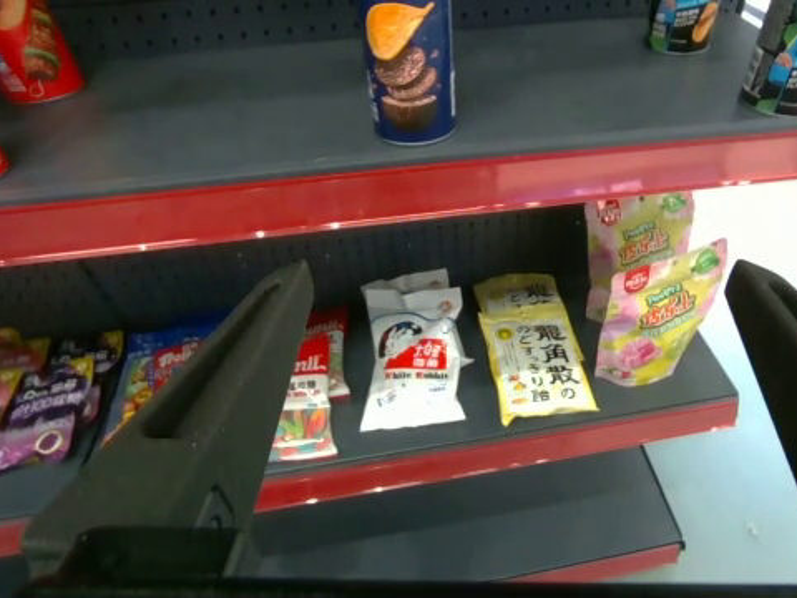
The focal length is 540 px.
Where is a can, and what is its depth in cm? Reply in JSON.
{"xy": [407, 25], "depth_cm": 35.6}
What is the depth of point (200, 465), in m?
0.073
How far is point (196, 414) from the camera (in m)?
0.081
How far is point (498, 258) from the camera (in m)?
0.899
